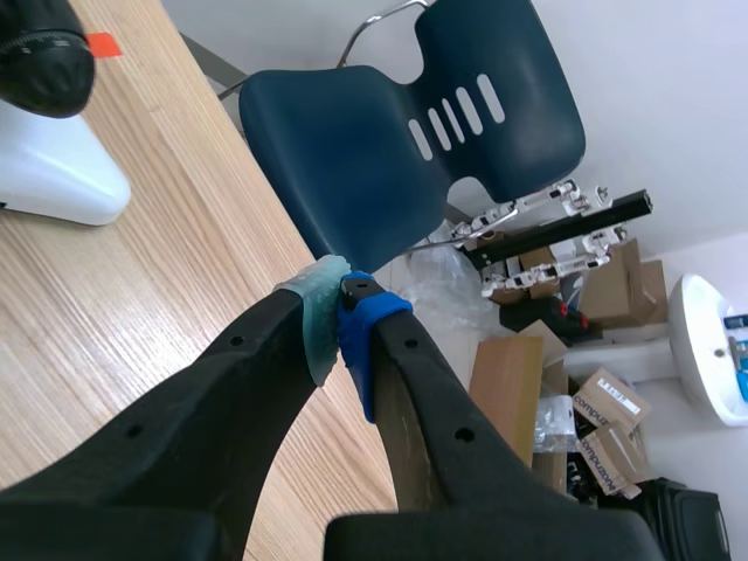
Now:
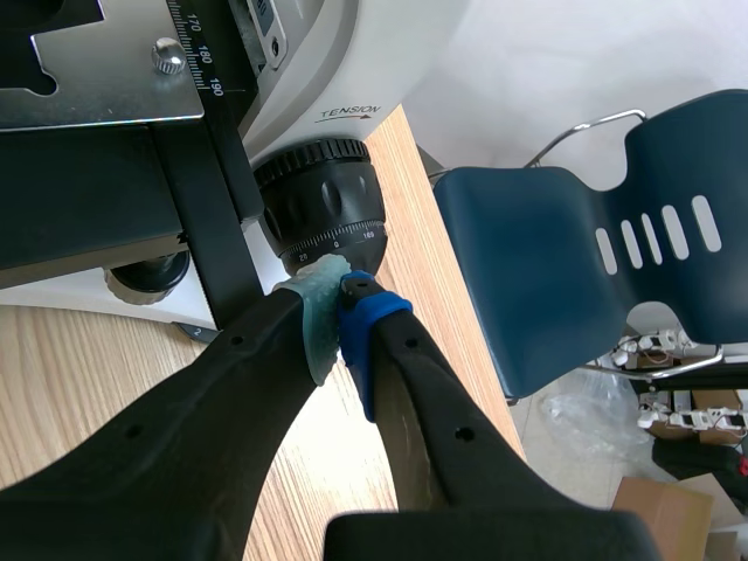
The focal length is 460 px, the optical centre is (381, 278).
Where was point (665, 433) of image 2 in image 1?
[505, 298]
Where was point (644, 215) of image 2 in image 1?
[444, 100]
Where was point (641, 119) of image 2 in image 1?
[423, 8]
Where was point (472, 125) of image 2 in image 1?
[277, 33]
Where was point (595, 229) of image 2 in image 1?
[407, 121]
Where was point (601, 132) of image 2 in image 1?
[394, 25]
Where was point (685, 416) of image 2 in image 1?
[516, 279]
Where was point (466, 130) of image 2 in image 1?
[273, 39]
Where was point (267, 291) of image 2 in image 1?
[9, 146]
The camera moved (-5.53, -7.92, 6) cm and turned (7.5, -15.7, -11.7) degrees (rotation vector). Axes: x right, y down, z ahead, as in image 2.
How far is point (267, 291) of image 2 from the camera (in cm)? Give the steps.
In image 1: (9, 146)
Lens distortion: small
Without the rotation = (9, 146) rotated by (-7.5, 15.7, 11.7) degrees = (212, 175)
Shift in y = 175 - 291 = -116 px
Pixels from centre = 175 - 278 = -103 px
Depth = (focal length * move down - pixels from centre * move ahead) / shift = (460 * (-7.92) - (-103) * 6) / (-116) = (-3643.2 - (-618)) / (-116) = -3025.2 / (-116) = 26.1 cm
